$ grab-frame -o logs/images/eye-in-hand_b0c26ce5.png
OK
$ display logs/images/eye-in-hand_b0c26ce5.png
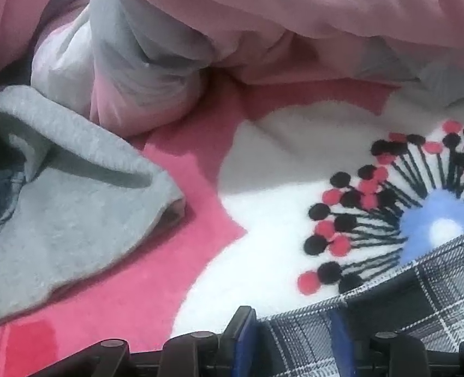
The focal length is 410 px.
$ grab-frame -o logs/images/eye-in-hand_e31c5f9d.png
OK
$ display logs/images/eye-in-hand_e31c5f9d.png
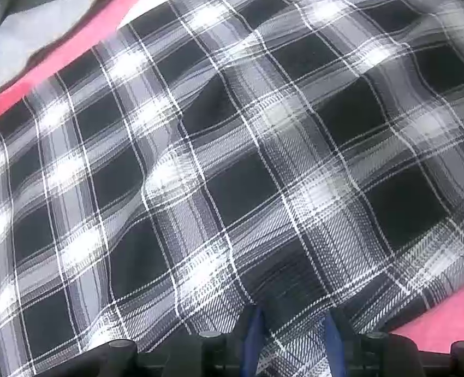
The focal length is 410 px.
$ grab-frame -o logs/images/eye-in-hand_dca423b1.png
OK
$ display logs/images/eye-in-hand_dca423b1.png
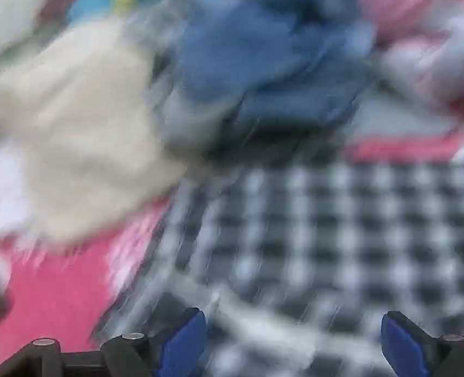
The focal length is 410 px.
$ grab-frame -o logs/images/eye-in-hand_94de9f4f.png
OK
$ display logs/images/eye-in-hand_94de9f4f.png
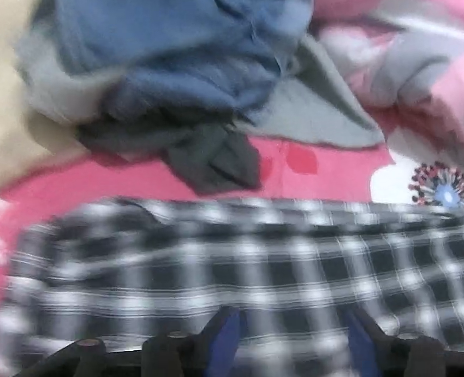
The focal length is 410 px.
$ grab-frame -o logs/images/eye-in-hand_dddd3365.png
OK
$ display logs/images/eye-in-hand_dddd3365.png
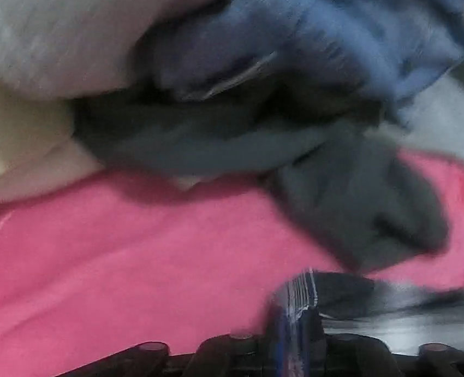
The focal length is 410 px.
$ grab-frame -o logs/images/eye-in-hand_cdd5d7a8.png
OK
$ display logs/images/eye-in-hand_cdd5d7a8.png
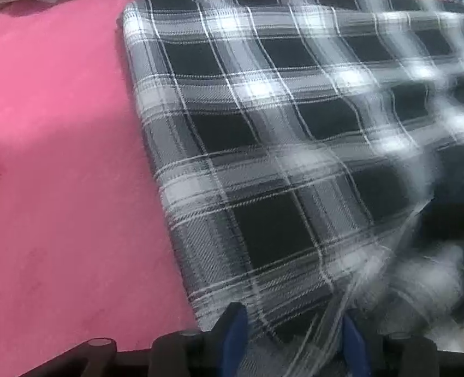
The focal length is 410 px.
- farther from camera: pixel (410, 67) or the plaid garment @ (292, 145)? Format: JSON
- {"answer": "pixel (410, 67)"}
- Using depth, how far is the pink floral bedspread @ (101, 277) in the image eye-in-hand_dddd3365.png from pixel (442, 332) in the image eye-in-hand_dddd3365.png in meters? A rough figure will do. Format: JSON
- {"answer_m": 0.16}
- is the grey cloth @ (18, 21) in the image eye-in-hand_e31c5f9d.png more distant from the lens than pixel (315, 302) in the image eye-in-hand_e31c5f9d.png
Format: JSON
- {"answer": true}
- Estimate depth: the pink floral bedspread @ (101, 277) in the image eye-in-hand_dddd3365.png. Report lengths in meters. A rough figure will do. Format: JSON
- {"answer_m": 0.17}
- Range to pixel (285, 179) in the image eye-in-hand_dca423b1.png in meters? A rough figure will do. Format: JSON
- {"answer_m": 0.56}
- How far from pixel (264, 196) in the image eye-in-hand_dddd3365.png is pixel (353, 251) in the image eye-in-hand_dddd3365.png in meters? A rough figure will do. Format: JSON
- {"answer_m": 0.06}
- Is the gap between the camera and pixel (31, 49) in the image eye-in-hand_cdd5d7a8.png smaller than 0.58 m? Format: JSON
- {"answer": true}
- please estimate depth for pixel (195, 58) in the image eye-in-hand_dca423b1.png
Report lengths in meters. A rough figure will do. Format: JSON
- {"answer_m": 0.49}
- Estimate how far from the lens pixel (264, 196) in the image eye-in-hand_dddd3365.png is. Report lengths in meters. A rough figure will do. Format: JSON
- {"answer_m": 0.22}
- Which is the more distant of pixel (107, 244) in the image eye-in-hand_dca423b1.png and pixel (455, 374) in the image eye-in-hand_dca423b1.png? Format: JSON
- {"answer": "pixel (107, 244) in the image eye-in-hand_dca423b1.png"}
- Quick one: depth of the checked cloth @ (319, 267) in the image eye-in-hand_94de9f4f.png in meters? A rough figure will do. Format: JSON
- {"answer_m": 0.43}
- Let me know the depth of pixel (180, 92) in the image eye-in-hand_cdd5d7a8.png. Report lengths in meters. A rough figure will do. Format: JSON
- {"answer_m": 0.21}
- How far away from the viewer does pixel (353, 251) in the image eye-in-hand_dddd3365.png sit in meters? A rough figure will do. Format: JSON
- {"answer_m": 0.21}
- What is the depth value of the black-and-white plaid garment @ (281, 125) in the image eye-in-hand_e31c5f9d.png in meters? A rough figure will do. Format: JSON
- {"answer_m": 0.19}
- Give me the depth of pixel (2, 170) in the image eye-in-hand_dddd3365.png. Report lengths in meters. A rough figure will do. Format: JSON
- {"answer_m": 0.16}
